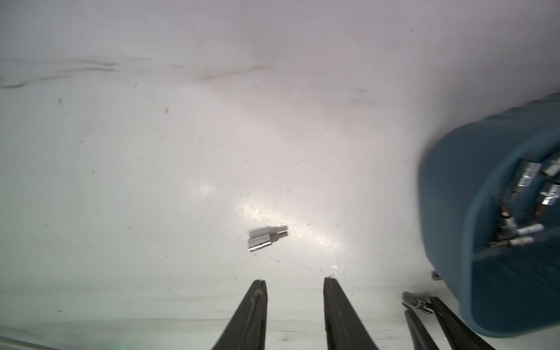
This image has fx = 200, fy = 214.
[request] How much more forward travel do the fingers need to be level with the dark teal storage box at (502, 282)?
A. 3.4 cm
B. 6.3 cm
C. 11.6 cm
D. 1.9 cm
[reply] B.
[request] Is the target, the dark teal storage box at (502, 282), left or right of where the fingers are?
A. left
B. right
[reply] B.
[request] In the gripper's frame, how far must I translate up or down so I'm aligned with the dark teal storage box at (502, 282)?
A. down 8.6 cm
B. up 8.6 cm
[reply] A.
